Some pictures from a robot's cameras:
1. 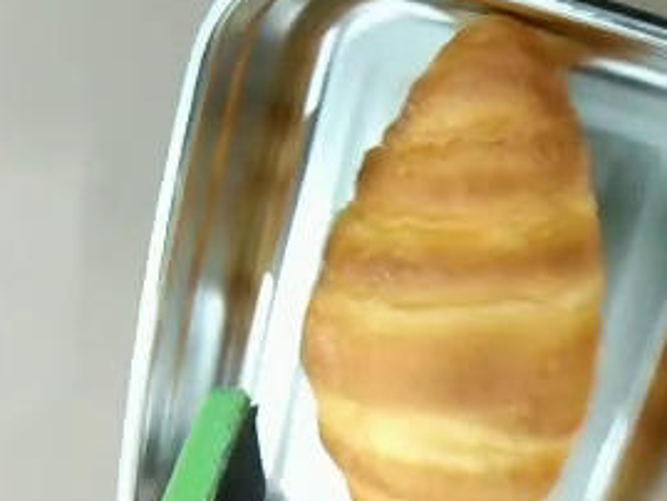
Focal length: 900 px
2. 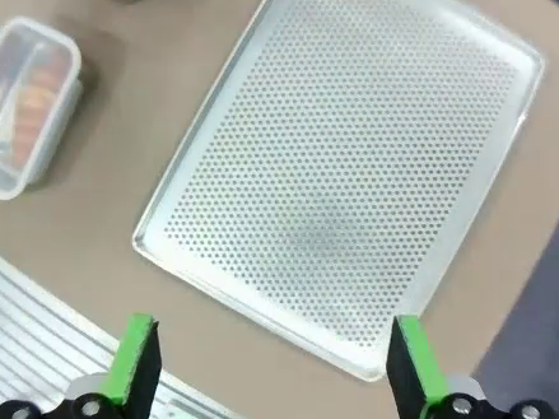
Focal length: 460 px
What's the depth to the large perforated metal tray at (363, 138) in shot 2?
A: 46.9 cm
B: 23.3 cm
A
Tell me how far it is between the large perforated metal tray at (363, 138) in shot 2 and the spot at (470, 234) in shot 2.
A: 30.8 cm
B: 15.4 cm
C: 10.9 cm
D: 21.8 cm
B
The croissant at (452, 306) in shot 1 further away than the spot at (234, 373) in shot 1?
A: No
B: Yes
A
